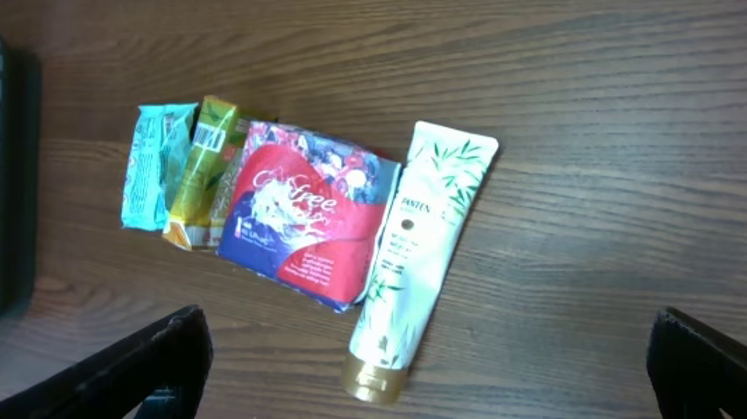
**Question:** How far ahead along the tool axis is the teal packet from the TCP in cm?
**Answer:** 34.9 centimetres

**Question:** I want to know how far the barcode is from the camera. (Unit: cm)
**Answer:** 38.3 centimetres

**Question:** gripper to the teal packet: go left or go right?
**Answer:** left

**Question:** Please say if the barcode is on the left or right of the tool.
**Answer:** left

